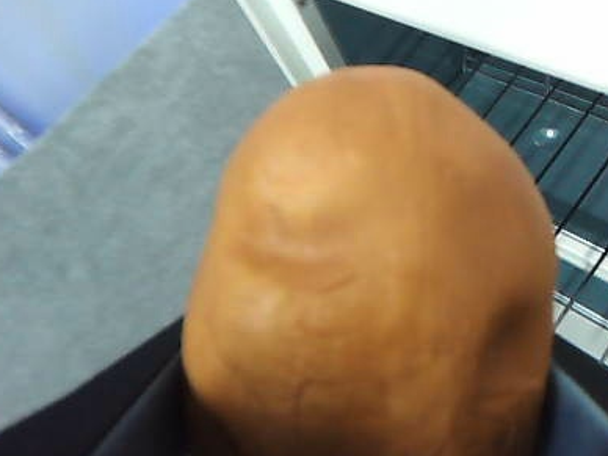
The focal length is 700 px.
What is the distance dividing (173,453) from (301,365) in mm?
39

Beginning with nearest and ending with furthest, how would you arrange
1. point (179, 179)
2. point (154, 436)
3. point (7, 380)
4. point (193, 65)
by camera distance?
point (154, 436) < point (7, 380) < point (179, 179) < point (193, 65)

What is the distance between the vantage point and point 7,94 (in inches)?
48.52

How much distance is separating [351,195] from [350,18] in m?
0.288

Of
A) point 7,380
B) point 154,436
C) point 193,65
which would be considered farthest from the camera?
point 193,65

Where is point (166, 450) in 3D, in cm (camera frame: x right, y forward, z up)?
(-2.1, 11.3, -3.4)

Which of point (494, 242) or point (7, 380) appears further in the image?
point (7, 380)

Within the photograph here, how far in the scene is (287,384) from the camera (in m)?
0.088

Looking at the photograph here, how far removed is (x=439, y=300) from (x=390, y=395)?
13 millimetres

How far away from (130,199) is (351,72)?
1.603 ft

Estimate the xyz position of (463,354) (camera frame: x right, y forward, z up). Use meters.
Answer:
(0.019, 0.085, -0.015)

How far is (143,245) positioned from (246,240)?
1.516 ft

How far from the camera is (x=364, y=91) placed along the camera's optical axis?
0.302 feet

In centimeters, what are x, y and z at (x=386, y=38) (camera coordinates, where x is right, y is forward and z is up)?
(4.5, 37.9, 10.4)

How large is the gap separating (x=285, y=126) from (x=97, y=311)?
0.457 meters

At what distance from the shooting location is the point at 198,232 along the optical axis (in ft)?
1.724

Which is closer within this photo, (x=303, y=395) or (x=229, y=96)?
(x=303, y=395)

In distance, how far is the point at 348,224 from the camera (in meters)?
0.084

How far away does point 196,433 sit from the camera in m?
0.103

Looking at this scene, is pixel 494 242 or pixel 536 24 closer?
pixel 494 242

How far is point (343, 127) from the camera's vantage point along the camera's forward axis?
0.088 m

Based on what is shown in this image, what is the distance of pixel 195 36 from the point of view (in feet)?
2.095

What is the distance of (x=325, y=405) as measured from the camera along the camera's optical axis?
0.288 ft
